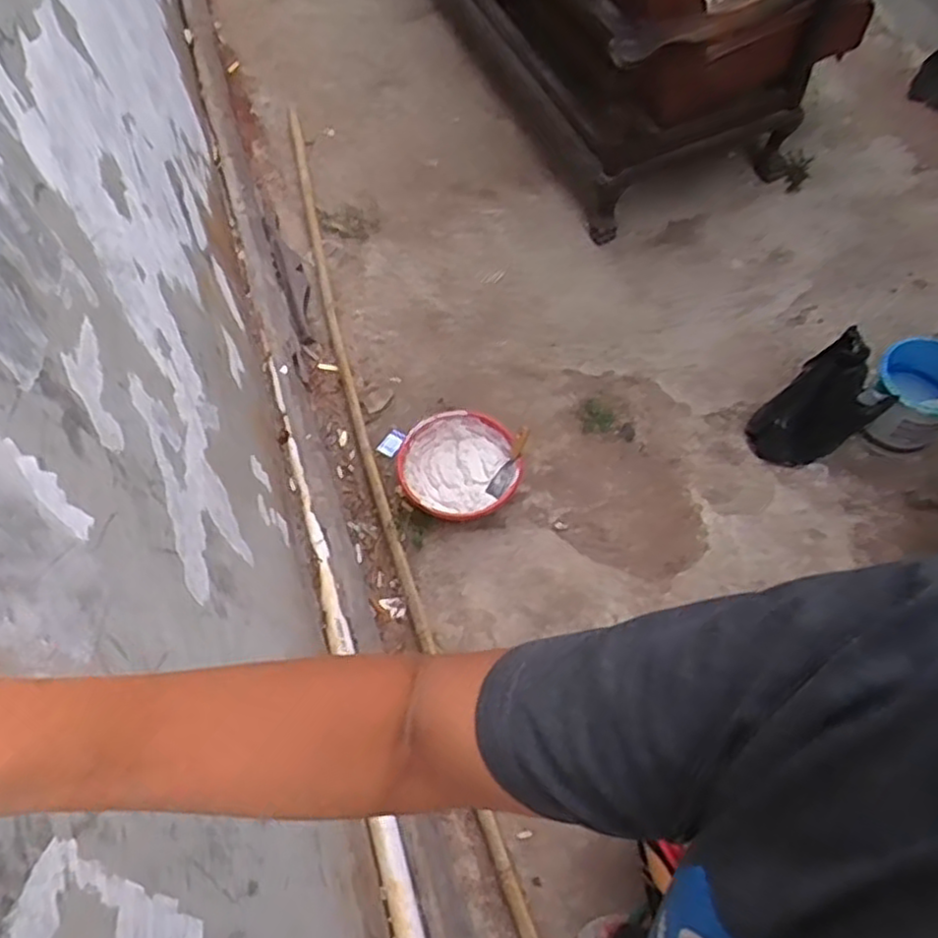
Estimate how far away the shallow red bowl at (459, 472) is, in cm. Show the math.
Edges: (395, 466), (523, 466)
Physical span ≈ 27.9 cm
Span in pixels = 523 - 395 = 128 px
Focal length ≈ 740 px
Distance = focal length × physical span / span in pixels = 740 × 27.9 / 128 = 161.3 cm
